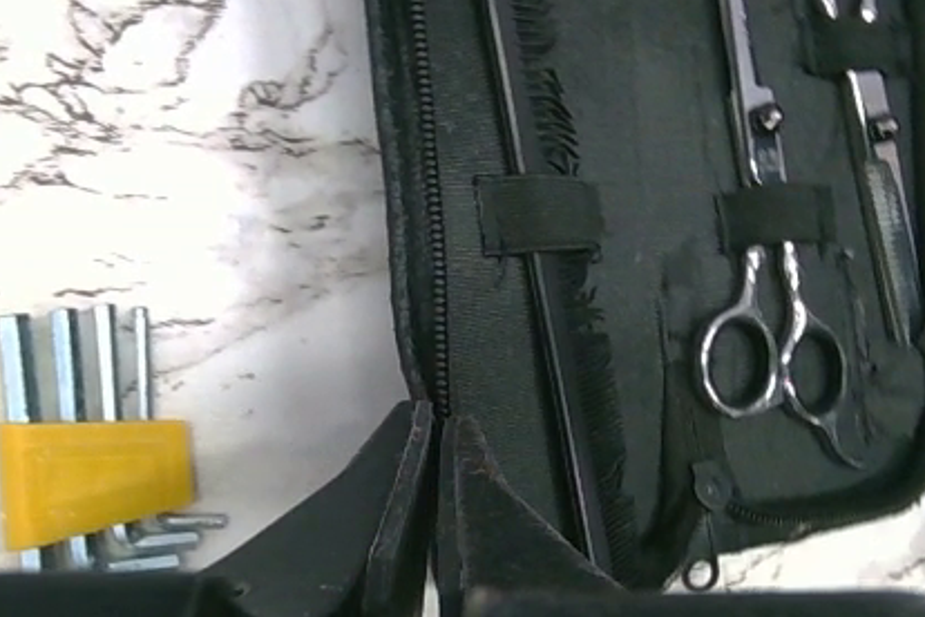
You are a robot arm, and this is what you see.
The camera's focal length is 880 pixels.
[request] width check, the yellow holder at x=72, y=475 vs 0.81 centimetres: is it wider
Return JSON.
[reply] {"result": true}
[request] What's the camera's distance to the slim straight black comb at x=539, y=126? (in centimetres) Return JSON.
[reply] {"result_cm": 18.5}
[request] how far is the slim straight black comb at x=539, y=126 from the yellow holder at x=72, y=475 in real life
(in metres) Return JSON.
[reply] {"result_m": 0.115}
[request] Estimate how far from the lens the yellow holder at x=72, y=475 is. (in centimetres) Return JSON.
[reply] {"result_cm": 16.0}
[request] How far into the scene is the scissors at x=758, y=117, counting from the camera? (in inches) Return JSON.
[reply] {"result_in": 8.8}
